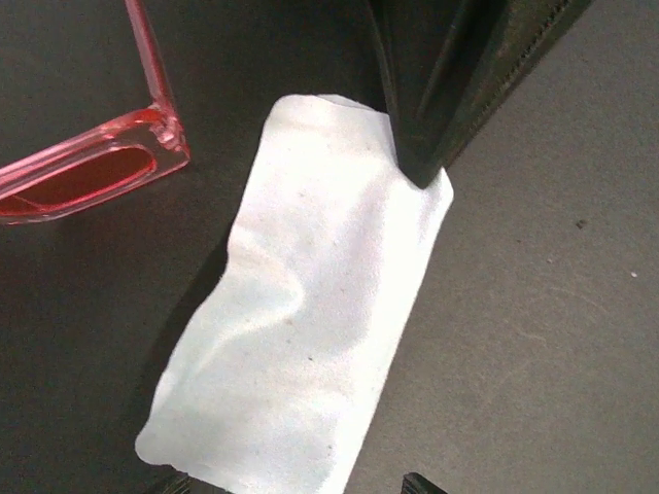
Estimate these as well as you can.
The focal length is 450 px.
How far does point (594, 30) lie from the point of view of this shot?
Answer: 17 cm
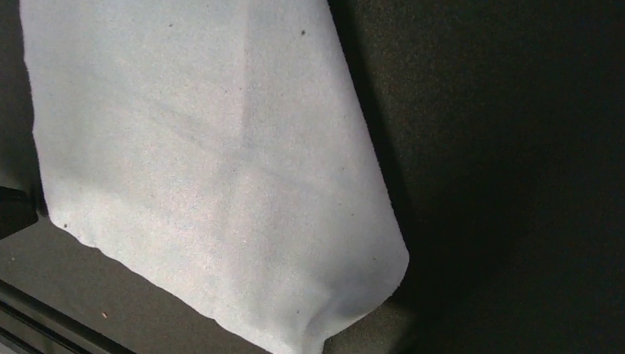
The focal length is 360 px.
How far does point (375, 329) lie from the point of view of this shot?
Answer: 10 cm
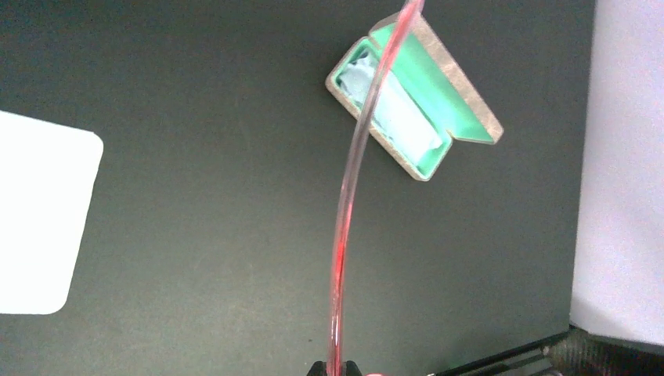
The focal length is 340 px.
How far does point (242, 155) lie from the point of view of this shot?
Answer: 31 cm
